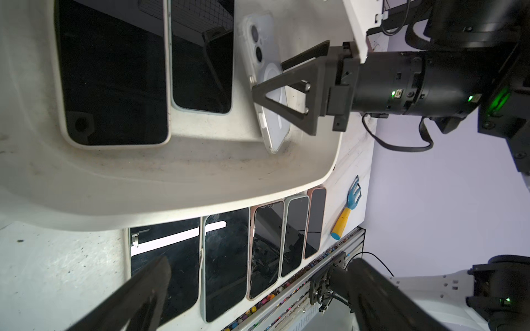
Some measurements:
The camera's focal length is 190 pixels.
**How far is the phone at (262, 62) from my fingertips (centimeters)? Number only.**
22.1

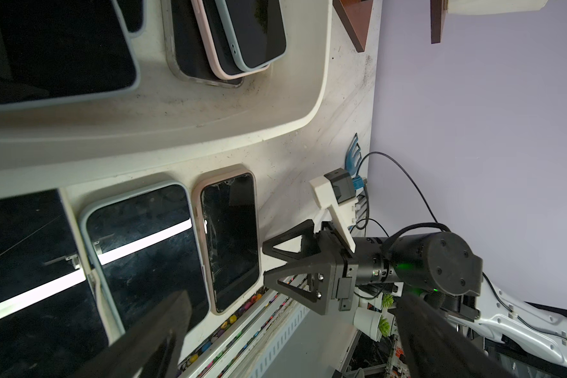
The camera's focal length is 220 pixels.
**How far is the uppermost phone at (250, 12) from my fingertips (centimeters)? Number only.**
22.0

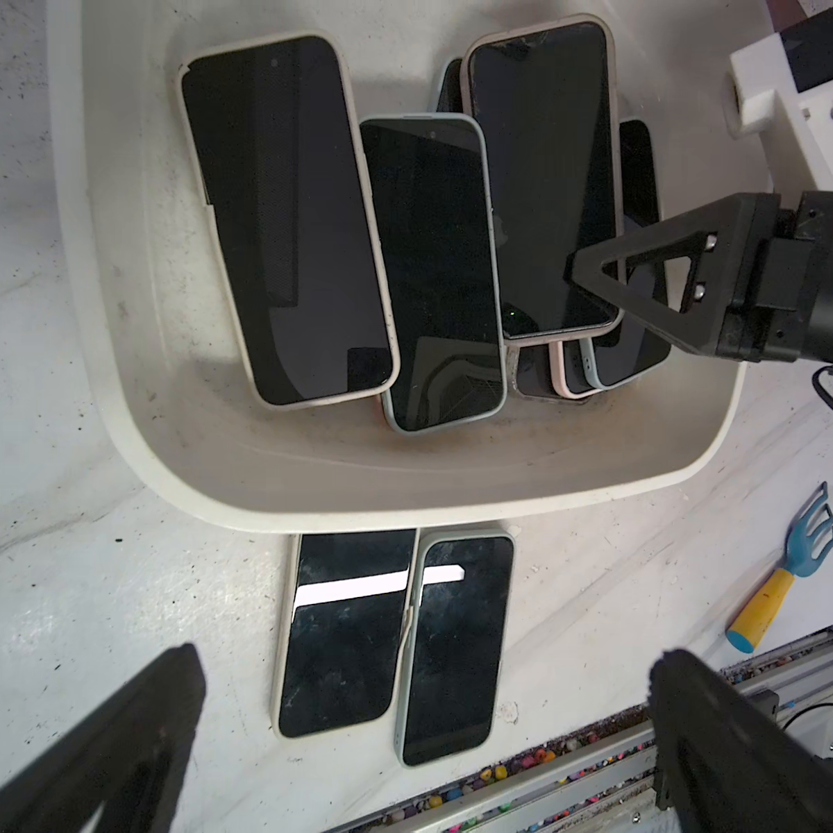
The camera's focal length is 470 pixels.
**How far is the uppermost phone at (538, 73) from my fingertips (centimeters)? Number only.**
26.6

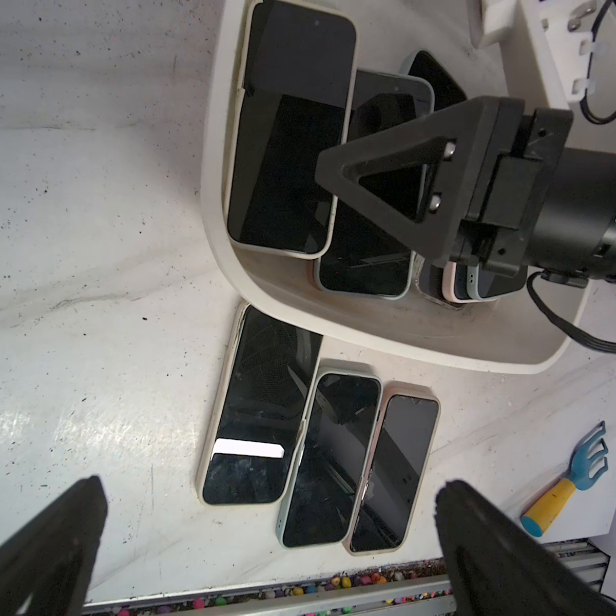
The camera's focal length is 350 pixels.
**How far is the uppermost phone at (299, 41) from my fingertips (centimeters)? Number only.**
24.1

